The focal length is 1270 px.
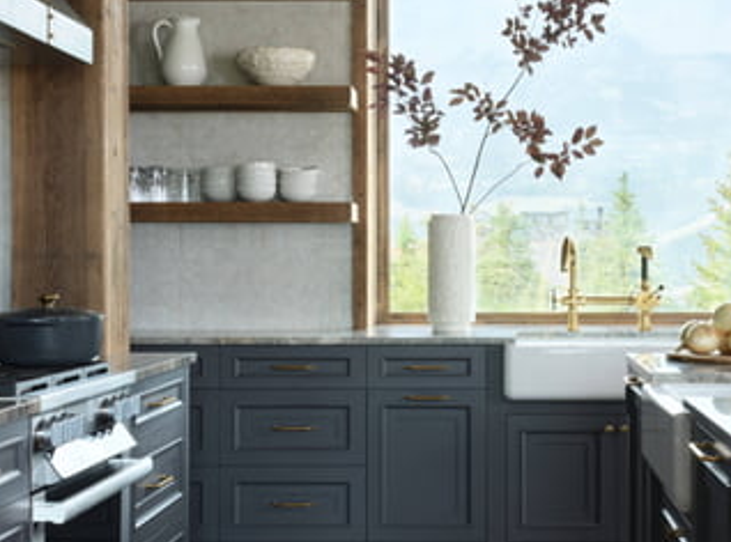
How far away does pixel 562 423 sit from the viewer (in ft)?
15.3

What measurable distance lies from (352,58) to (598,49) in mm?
1081

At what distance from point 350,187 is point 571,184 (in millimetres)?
957

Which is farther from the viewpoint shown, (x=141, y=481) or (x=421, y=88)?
(x=421, y=88)

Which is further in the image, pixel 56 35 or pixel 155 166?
pixel 155 166

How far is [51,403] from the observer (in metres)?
2.88

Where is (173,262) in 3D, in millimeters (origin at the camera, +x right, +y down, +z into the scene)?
(-776, -33, 5324)

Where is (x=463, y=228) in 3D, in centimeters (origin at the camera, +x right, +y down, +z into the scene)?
(39, -17, 504)

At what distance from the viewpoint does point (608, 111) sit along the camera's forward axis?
5443 millimetres

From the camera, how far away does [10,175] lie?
12.9ft

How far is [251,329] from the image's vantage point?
526 centimetres

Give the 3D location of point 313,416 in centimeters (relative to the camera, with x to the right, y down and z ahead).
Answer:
(-19, 54, 476)

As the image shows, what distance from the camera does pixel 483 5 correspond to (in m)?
5.50

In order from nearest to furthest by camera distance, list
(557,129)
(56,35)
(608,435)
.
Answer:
(56,35) → (608,435) → (557,129)

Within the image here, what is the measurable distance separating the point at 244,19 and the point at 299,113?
1.46 ft

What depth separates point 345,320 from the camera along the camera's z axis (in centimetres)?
526

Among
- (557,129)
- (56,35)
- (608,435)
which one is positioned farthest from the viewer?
(557,129)

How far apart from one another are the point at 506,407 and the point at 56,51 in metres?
2.04

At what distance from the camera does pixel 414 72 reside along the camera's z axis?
5.20 m

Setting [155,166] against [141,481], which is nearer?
[141,481]

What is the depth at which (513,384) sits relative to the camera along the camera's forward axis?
4.65m

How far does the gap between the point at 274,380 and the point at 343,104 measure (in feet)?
3.72

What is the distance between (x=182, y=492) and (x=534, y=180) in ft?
7.22
